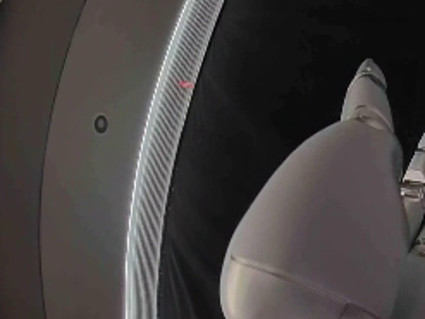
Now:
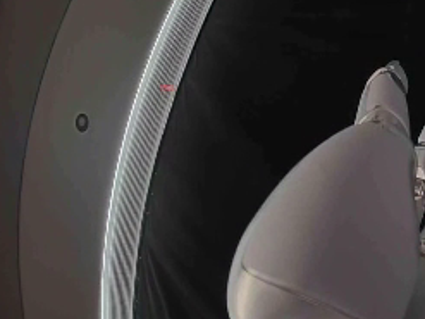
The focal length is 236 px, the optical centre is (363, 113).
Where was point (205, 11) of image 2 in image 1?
[219, 5]
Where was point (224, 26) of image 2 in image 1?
[239, 19]
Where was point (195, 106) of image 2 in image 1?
[213, 100]
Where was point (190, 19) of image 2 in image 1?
[204, 15]
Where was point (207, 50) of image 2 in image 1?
[223, 44]
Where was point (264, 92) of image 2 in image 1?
[282, 81]
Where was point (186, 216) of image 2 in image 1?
[208, 209]
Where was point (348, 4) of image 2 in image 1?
out of view
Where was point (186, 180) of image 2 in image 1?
[207, 174]
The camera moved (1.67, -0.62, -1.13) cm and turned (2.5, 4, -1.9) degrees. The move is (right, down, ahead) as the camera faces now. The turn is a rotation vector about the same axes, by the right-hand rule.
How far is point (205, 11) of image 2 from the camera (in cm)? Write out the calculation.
Match in image 1: (219, 5)
Lens distortion: too large to triangulate
Depth by eye ≈ 129.7 cm
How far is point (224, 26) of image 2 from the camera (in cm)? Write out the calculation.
Match in image 1: (239, 19)
Lens distortion: too large to triangulate
Depth by eye ≈ 117.4 cm
